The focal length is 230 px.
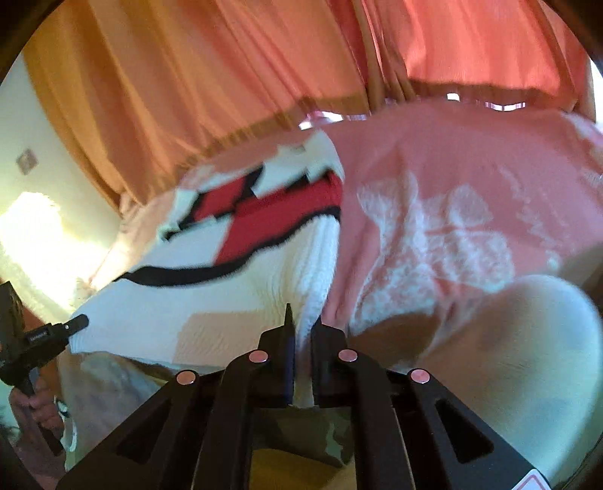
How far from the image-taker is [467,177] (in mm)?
309

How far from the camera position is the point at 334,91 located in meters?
0.525

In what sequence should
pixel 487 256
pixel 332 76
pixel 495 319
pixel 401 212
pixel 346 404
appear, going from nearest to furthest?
pixel 346 404, pixel 495 319, pixel 487 256, pixel 401 212, pixel 332 76

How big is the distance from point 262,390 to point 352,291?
0.655ft

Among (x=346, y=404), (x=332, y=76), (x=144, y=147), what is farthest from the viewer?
(x=144, y=147)

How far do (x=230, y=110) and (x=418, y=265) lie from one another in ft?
2.193

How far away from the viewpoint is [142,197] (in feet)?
2.263

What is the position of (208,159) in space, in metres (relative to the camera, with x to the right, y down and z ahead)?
(-0.327, -0.325, 0.713)

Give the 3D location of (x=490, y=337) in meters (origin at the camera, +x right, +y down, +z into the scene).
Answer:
(0.189, 0.085, 0.163)

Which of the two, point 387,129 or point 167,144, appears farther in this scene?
point 167,144

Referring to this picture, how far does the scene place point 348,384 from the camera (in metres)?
0.068

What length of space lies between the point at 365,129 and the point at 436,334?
0.522 meters

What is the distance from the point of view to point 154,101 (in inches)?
19.30

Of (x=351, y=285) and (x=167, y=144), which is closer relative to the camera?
(x=351, y=285)

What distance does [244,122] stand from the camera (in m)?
0.628

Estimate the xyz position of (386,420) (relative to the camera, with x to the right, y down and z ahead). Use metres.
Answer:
(0.023, 0.045, 0.048)

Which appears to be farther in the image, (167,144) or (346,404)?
(167,144)

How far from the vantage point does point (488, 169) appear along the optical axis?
30.2cm

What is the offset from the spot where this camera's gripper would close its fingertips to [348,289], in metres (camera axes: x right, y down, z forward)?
(0.051, 0.005, 0.127)

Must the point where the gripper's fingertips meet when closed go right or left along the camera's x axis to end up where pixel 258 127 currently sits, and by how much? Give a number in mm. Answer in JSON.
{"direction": "left", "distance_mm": 142}

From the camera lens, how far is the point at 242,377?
0.066 metres

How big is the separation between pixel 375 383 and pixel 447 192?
1.132 ft

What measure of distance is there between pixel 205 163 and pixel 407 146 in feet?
2.110

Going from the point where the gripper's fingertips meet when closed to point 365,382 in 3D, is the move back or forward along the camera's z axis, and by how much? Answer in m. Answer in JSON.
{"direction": "back", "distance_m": 0.066}

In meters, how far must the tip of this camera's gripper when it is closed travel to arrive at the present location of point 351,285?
0.141

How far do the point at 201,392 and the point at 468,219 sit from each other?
344mm

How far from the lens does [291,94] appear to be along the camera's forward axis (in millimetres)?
568
